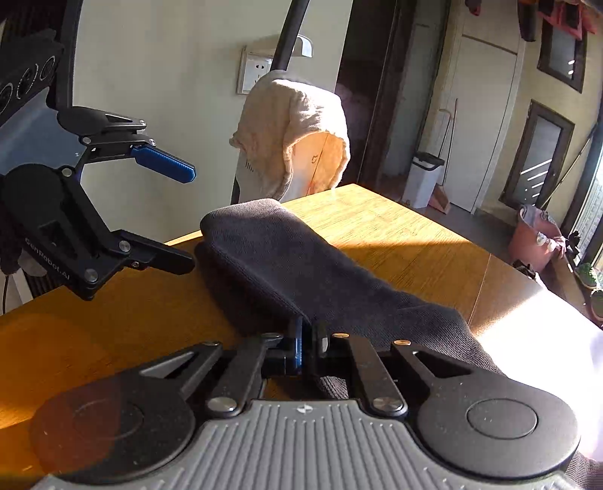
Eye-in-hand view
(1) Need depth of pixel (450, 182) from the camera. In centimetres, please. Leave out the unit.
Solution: 216.6
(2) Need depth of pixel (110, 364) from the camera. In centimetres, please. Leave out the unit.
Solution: 14.8
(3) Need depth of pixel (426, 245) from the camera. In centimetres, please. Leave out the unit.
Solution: 34.3
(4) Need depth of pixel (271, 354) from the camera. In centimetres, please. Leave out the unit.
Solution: 9.2
